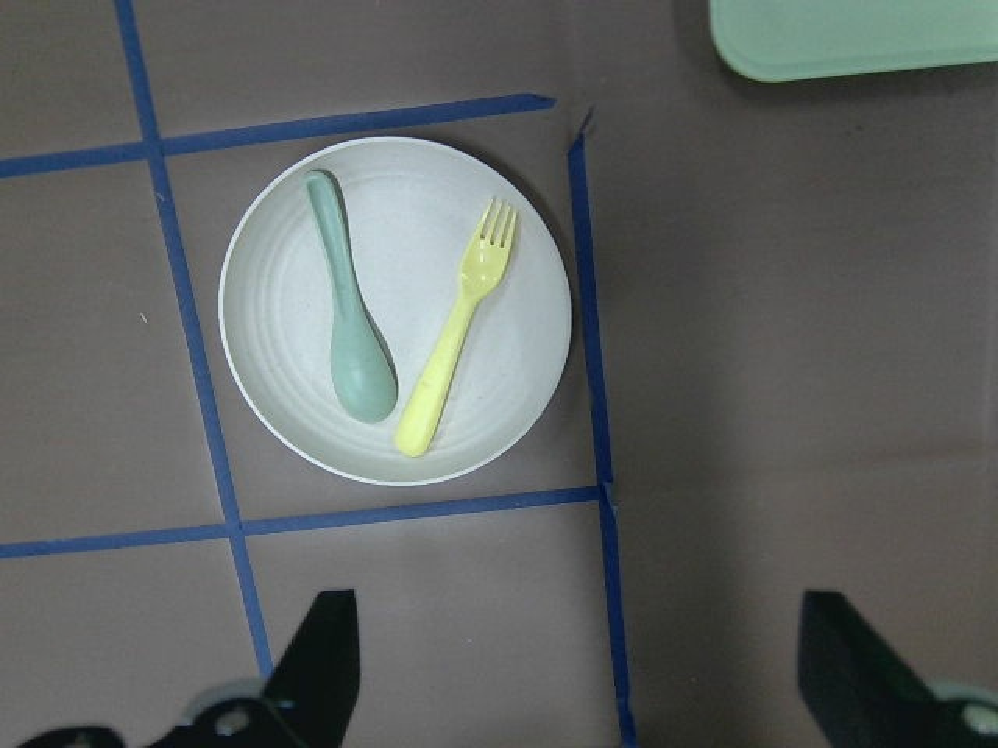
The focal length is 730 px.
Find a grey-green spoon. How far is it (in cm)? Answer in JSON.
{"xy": [365, 382], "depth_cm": 43.7}
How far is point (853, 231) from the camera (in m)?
0.428
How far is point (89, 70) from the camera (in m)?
0.408
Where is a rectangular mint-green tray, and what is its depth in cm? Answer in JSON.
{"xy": [774, 39], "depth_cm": 40.3}
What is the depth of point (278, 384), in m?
0.446
